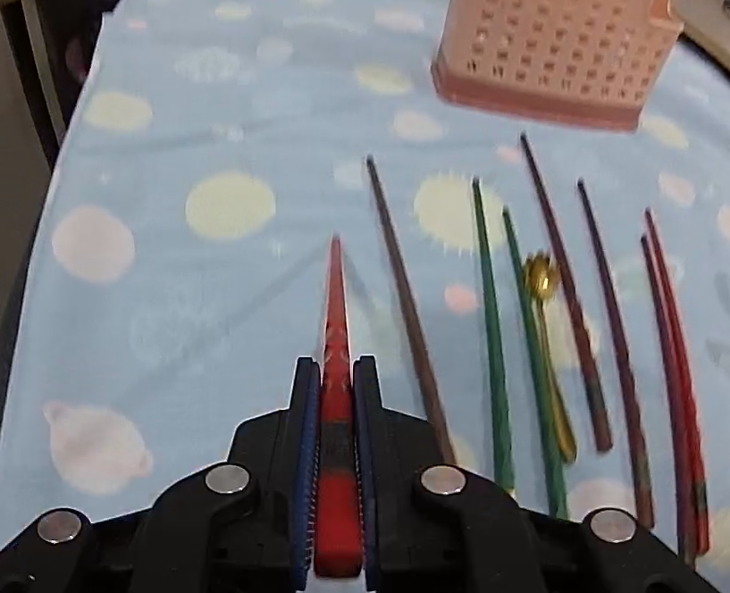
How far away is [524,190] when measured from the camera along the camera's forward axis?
13.82 inches

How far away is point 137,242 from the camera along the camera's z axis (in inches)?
11.02

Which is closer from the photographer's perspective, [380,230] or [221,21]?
[380,230]

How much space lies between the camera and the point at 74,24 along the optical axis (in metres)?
0.679

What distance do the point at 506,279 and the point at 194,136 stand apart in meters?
0.215

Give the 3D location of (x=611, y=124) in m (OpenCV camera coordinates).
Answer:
(0.211, -0.139, 0.417)

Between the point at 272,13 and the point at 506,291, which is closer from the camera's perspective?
the point at 506,291

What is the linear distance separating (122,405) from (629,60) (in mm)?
416

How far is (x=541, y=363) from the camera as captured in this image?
0.271m

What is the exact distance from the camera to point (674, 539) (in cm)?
22.2

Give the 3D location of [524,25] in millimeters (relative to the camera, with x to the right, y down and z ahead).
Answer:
(117, -189, 346)

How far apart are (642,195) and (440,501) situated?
0.369 meters

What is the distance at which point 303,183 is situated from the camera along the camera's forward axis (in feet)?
1.064

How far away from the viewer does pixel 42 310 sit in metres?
0.235

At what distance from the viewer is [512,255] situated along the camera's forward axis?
31.4 centimetres

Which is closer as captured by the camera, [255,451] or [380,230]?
[255,451]

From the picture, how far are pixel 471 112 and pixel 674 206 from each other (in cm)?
17.4
